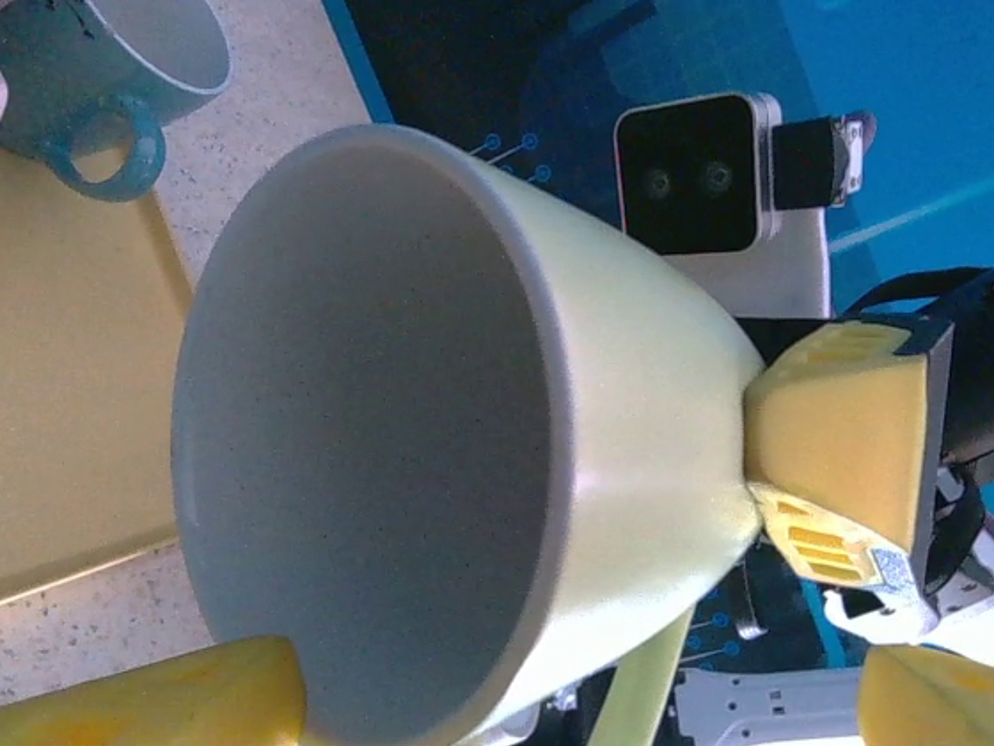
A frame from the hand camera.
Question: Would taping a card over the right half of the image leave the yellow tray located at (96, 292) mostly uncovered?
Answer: yes

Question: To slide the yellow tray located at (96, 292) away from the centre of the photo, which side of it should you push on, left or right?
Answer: right

